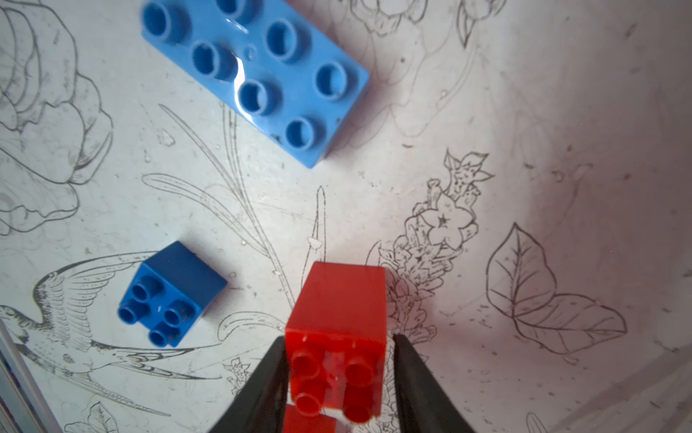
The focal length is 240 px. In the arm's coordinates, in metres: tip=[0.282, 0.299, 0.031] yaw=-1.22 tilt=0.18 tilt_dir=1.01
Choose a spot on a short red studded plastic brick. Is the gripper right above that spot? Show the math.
Short red studded plastic brick: at (337, 330)
Spot straight below the gripper: (341, 351)
Gap right in the image ≈ 0.000 m
Gap up in the image ≈ 0.019 m
Image right, in the arm's axes = (cos(yaw), sin(yaw)) = (cos(-1.22), sin(-1.22)) = (0.344, -0.939)
Image up, in the arm's axes = (-sin(yaw), cos(yaw)) = (0.939, 0.344)
Move = gap right × image right + gap up × image up = 0.000 × (0.344, -0.939) + 0.019 × (0.939, 0.344) = (0.018, 0.007) m
Goal = tip + move = (0.282, 0.299) + (0.018, 0.007) = (0.300, 0.306) m
Length of the move = √(0.018² + 0.007²) = 0.019 m
Lined up (within 0.02 m)? 0.019 < 0.02, so yes
